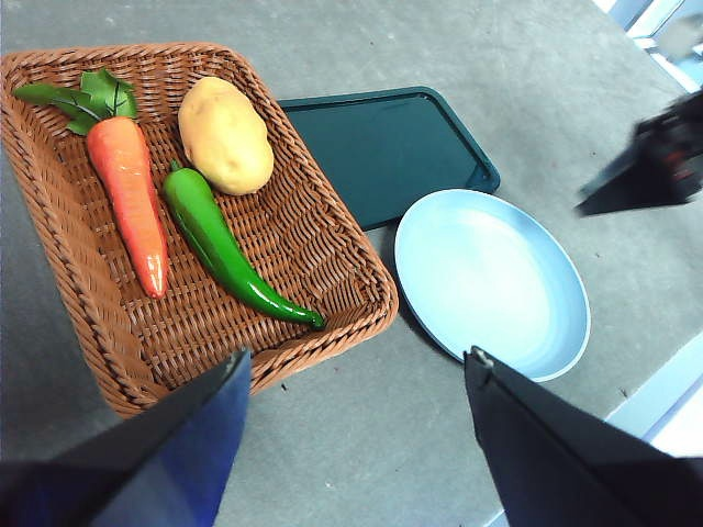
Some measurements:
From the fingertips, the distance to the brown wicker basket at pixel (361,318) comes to 0.21 metres.
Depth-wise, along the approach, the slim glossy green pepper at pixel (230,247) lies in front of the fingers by 0.22 metres.
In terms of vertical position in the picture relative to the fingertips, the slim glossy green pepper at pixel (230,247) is further up.
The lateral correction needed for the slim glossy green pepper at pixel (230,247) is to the left.
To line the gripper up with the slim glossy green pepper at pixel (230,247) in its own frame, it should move 0.09 metres left and 0.04 metres down.
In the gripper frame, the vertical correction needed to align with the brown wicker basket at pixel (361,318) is 0.08 metres down.
